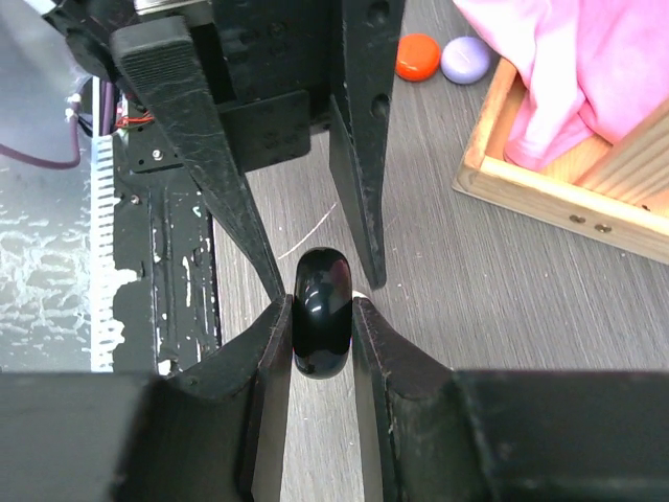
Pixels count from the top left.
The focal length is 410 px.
The camera's distance to point column 75, row 295 comes out to 40.9 cm.
Point column 213, row 226 lies at roughly 41.3 cm from the camera.
Point column 65, row 258 lies at roughly 42.0 cm from the camera.
The estimated distance from point column 267, row 369 to point column 213, row 226 is 34.8 cm.
